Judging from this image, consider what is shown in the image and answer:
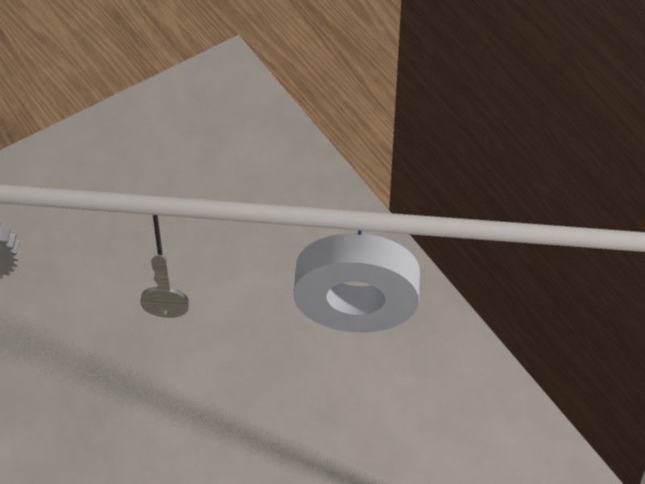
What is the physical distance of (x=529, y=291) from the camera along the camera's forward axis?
69.04 inches

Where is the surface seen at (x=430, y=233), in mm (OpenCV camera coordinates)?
(57, -4, 902)

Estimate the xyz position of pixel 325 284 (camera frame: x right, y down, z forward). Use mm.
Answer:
(2, 23, 924)

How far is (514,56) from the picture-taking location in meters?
1.549

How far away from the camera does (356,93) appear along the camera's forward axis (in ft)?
9.025

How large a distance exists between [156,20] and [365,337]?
1563mm

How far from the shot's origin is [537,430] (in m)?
1.326

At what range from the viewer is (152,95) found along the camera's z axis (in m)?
1.521

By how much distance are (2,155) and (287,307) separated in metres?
0.294

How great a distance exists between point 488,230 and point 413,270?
0.051 metres

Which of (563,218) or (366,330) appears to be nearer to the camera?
(366,330)

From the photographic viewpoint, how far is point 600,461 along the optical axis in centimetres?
131.0

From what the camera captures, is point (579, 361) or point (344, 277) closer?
point (344, 277)

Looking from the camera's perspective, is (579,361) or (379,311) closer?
(379,311)

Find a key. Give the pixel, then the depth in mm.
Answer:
(163, 294), 978 mm

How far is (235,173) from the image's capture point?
4.826 ft

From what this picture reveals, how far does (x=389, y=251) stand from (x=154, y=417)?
0.467 meters

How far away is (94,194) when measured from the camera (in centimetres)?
91.0
